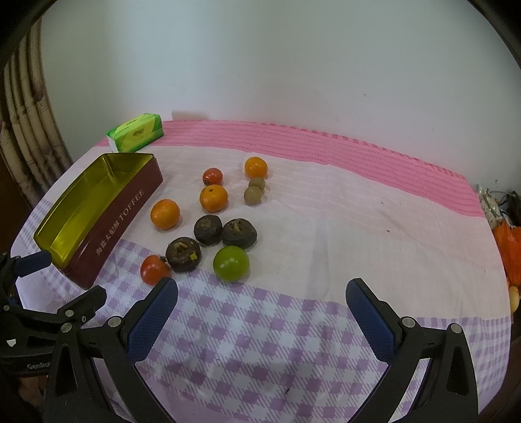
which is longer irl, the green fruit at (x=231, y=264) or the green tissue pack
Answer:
green tissue pack
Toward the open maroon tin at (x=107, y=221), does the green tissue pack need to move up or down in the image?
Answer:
down
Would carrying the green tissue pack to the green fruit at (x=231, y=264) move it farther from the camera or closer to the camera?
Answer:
closer
